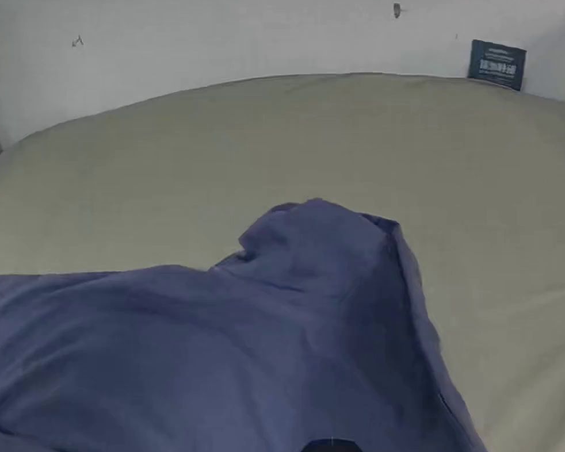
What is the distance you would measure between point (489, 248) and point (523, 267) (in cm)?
4.0

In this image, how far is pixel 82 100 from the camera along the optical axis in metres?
1.020

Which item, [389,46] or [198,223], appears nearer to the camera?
[198,223]

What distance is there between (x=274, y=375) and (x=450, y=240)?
21.6cm

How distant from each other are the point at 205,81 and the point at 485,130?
797 mm

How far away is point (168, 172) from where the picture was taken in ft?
1.586

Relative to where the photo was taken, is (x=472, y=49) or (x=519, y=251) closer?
(x=519, y=251)

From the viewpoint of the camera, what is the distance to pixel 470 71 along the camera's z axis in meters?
0.807

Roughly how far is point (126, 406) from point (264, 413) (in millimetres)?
108

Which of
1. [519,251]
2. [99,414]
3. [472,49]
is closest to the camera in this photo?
[99,414]

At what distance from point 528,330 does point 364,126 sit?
0.403 meters

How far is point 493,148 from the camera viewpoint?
0.436 metres

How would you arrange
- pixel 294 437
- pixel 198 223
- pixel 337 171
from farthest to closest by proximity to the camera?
pixel 337 171 → pixel 198 223 → pixel 294 437

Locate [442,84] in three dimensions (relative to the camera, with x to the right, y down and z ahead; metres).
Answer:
(0.371, -0.371, 0.708)

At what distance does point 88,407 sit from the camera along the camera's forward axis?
0.673ft

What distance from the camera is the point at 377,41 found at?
0.818 metres

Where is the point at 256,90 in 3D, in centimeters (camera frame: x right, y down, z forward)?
(-6.9, -33.0, 76.5)

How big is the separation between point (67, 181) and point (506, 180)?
0.738 meters

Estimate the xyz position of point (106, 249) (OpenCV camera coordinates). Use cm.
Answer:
(-21.6, 1.9, 36.9)

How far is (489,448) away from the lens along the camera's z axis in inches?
5.85

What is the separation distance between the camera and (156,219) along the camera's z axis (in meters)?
0.394

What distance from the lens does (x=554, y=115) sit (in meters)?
0.556

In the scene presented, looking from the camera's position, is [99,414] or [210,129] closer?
[99,414]
